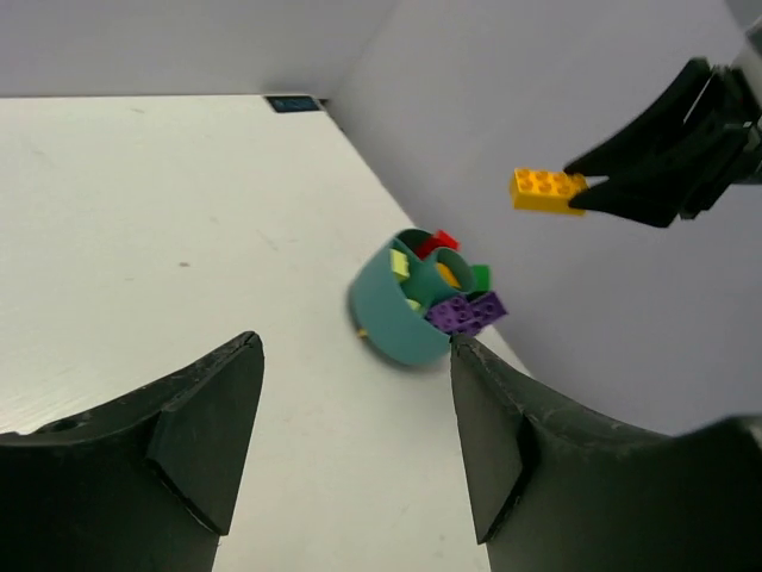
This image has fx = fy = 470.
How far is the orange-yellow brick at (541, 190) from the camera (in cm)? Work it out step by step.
Real size ≈ 5.4 cm
Endpoints: (510, 188), (573, 194)
Size in pixels = sqrt((573 - 510)^2 + (194 - 188)^2) = 63 px
Depth = focal length * real size / size in pixels = 470 * 5.4 / 63 = 40.3 cm
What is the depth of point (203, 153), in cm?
55.4
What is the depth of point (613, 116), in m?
0.605
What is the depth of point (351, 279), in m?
0.594
